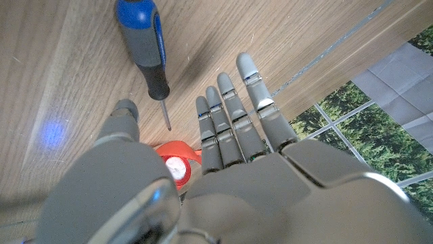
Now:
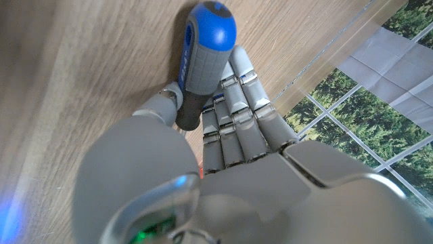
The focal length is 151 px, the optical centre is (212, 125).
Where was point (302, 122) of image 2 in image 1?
[305, 130]
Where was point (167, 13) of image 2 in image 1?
out of view
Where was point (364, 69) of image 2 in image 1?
[381, 85]
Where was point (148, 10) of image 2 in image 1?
out of view
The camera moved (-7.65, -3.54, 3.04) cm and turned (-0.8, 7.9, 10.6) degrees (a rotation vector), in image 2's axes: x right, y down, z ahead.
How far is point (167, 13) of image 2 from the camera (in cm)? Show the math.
In image 1: out of view, so can't triangulate
Depth ≈ 7.6 cm
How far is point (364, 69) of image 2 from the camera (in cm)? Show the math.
In image 1: (381, 85)
Lens distortion: small, but non-square pixels can throw off triangulation
Depth ≈ 48.4 cm
